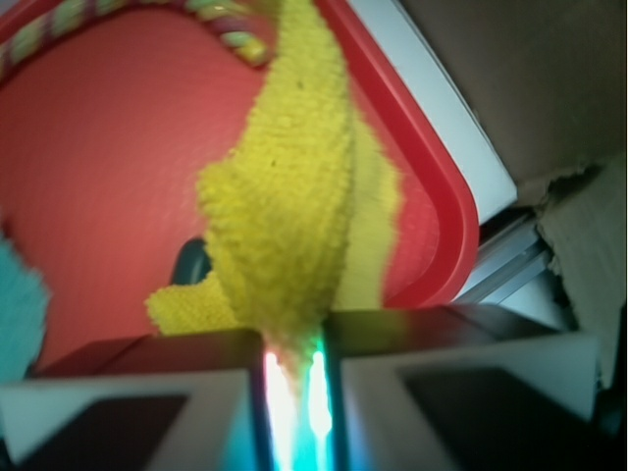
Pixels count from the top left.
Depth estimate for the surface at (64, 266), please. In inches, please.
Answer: 7.1 inches.
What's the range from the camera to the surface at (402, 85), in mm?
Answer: 184 millimeters or so.
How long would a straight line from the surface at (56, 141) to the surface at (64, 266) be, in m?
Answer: Approximately 0.073 meters.
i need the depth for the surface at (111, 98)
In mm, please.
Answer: About 183 millimeters from the camera.
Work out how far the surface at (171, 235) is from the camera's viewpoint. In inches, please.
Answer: About 7.3 inches from the camera.
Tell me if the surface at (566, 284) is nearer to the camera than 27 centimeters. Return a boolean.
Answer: true
